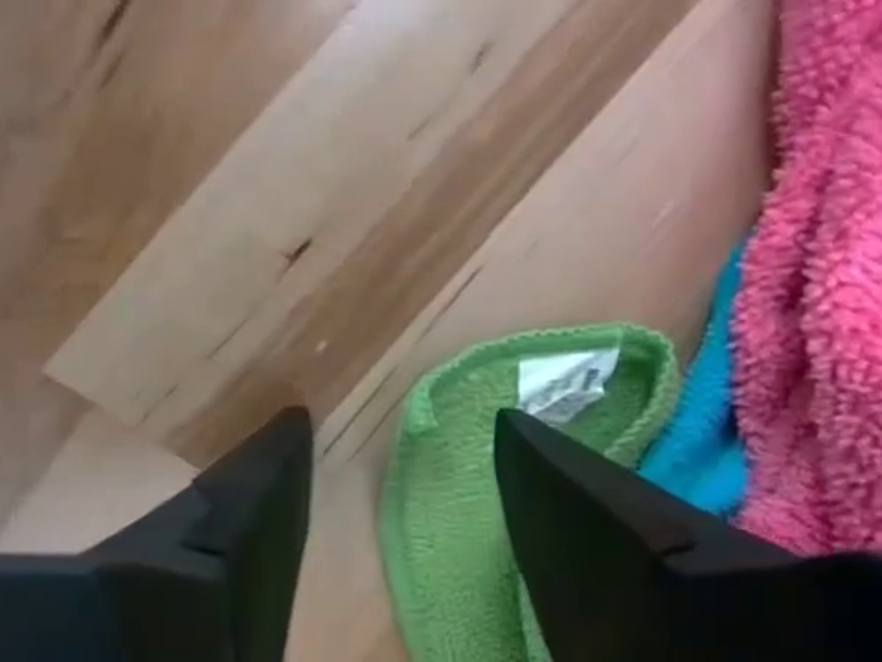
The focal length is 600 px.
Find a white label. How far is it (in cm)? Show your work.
Position in the image: (563, 379)
Opposite edges: (519, 393), (603, 384)
Size in the image = sqrt((603 - 519)**2 + (393 - 384)**2) = 84 px
True size ~ 1.7 cm
Depth = focal length * true size / size in the image = 600 * 1.7 / 84 = 12.1 cm
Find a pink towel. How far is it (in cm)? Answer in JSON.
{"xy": [836, 324], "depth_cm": 10.2}
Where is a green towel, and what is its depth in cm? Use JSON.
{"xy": [456, 587], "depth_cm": 13.4}
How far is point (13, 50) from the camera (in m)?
0.090
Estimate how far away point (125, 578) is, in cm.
3.5
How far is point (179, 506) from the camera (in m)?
0.068
